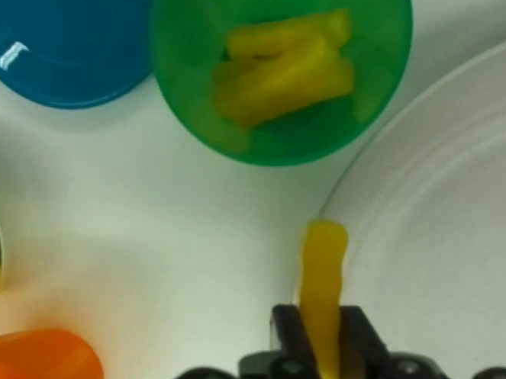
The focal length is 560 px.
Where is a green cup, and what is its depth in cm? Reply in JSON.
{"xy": [194, 20], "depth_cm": 19.8}
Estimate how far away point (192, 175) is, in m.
0.25
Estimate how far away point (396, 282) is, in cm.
24.5
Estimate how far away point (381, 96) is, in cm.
17.5
